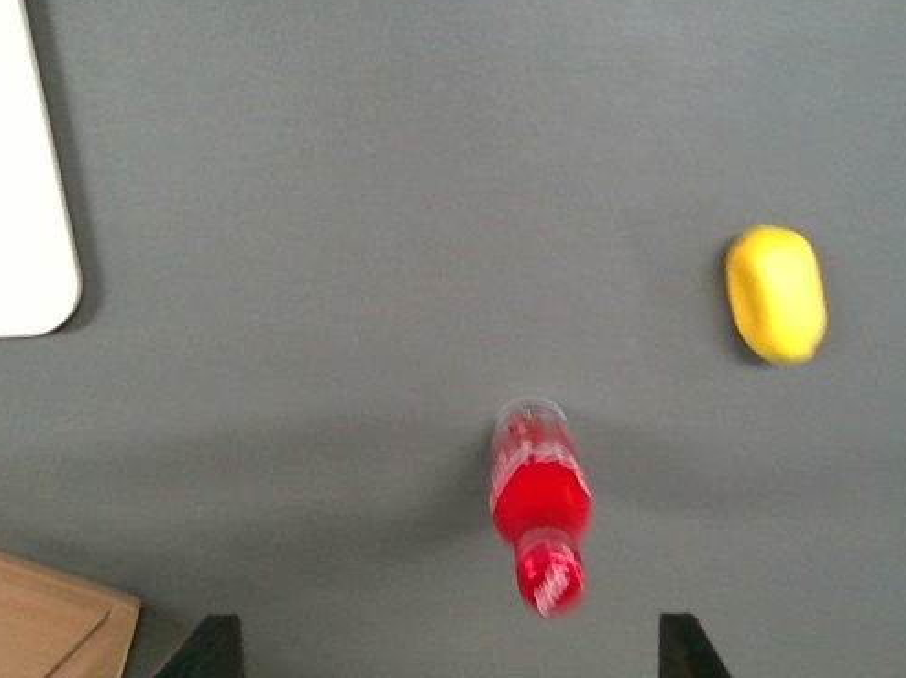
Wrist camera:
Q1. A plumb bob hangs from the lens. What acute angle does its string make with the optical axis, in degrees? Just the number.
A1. 10

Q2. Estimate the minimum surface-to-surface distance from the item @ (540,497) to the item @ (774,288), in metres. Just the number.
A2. 0.119

